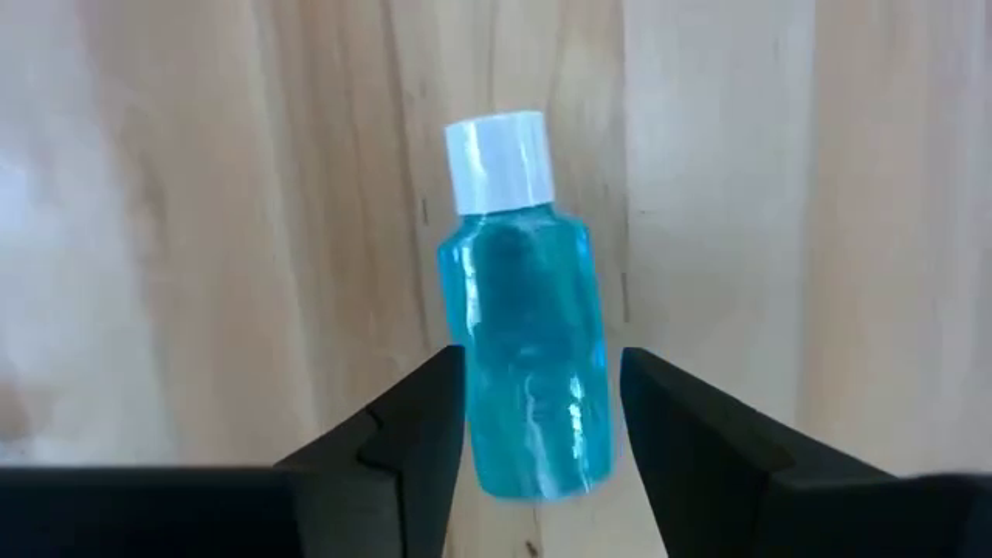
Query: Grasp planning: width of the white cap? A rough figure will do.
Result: 0.02 m.
